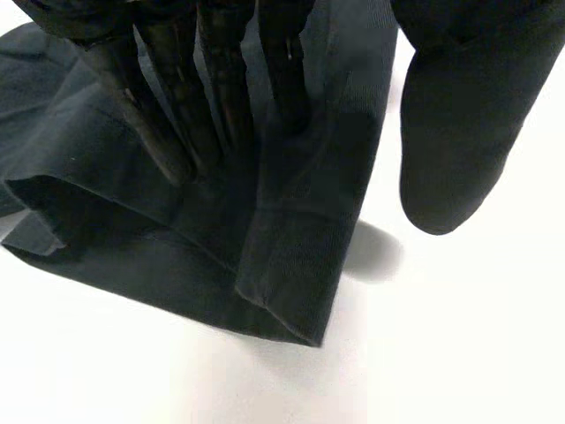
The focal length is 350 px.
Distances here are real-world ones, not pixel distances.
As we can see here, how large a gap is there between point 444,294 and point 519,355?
43 millimetres

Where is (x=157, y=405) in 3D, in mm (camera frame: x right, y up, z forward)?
(-63, -96, 173)

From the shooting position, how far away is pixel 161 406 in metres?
0.172

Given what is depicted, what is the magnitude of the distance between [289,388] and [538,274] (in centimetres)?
14.8

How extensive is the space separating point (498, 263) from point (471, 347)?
51mm

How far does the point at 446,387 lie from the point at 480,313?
1.69 inches

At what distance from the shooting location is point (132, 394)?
17.6cm

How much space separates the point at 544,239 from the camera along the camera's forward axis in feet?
0.645

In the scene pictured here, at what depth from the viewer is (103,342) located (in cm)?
18.9

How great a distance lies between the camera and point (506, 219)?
0.204 meters

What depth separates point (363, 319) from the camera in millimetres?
185

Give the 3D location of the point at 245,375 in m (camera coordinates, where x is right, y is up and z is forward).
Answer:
(-0.019, -0.082, 0.176)

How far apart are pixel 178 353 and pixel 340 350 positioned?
0.085 metres

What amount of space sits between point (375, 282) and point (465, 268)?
0.168 ft

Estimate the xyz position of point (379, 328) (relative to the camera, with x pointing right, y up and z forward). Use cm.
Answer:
(5.0, -6.0, 18.2)

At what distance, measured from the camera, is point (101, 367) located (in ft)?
0.601

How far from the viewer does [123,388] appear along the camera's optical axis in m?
0.178

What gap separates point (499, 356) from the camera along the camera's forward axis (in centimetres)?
17.1
